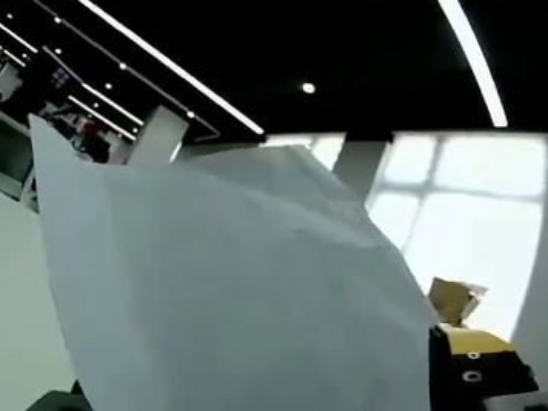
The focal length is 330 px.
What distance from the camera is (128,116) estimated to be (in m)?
5.590

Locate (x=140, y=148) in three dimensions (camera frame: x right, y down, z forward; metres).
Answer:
(-2.388, -0.971, 5.395)

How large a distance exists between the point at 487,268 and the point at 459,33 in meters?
1.707

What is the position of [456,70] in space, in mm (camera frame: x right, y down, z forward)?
(1573, -1154, 2312)

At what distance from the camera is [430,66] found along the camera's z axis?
2443 mm

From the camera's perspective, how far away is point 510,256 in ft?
6.394

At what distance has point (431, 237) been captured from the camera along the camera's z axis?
2534 mm

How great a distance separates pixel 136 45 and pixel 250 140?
2.408 meters

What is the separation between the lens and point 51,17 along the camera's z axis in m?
3.804

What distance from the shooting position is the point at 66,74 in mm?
2288

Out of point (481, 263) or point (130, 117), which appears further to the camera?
point (130, 117)

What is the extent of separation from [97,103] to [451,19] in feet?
20.086

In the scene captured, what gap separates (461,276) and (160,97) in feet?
17.532

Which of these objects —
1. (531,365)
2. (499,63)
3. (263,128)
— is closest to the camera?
(531,365)

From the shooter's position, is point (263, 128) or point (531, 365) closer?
point (531, 365)

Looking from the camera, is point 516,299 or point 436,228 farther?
point 436,228

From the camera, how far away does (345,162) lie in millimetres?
3605

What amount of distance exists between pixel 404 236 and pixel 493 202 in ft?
2.819

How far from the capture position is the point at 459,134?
2.682 meters

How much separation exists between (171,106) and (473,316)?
218.43 inches

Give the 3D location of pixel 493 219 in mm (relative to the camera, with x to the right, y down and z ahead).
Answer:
(1737, 146, 2165)

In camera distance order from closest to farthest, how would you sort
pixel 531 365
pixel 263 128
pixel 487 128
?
pixel 531 365 < pixel 487 128 < pixel 263 128

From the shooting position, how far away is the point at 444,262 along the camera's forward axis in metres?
2.358
